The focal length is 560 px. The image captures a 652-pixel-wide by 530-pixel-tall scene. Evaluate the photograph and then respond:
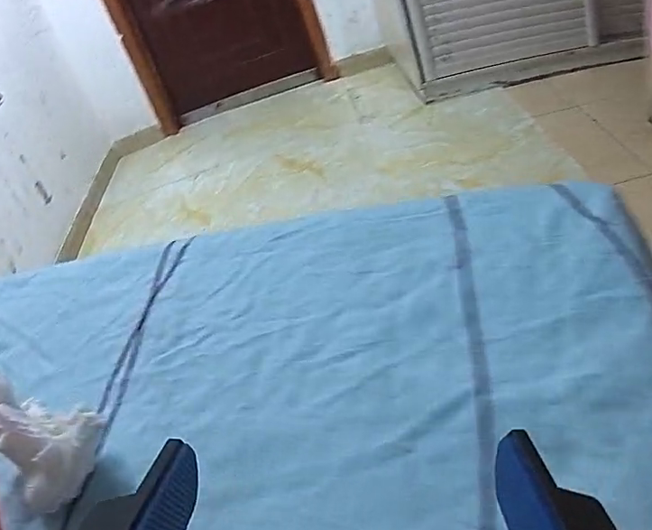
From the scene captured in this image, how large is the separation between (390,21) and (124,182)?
4.496ft

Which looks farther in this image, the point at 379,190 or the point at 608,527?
the point at 379,190

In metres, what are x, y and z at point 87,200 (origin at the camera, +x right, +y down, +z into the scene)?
(-1.029, -0.289, 2.227)

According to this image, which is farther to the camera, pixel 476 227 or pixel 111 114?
pixel 111 114

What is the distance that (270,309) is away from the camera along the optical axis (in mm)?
258

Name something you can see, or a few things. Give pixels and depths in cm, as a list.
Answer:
- cloth [338,325]: 23.7 cm
- tissue [41,447]: 19.3 cm

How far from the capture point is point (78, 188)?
221.9cm

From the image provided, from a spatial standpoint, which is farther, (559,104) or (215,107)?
(215,107)

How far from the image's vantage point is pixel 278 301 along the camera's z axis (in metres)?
0.262

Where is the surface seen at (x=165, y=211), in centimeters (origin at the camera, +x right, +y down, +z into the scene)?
(-61.2, -20.8, 204.9)

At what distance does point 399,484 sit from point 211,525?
0.069 metres

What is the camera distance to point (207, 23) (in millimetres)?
2411

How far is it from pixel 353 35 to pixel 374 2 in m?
0.204

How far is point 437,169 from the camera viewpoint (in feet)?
5.648

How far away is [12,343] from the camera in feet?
1.009

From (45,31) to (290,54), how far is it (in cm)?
119.0

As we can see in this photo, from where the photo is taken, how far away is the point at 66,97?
2275 millimetres

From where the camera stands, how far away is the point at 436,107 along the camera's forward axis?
2057mm
